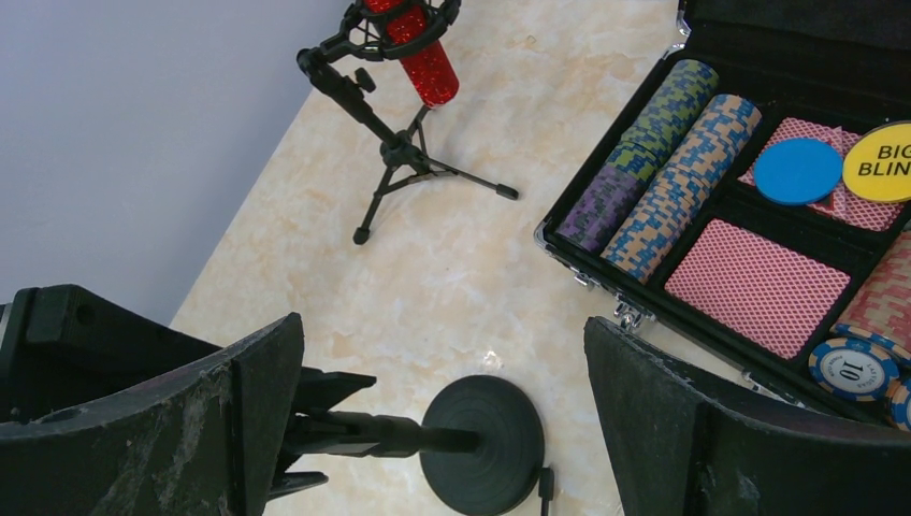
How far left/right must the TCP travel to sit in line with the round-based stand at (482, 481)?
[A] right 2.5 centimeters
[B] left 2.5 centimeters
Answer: [A]
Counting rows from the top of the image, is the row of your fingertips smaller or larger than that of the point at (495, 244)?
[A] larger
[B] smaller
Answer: [A]
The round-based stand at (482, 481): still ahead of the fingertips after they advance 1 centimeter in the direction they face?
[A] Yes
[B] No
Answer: [A]
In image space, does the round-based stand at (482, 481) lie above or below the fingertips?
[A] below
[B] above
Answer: [A]
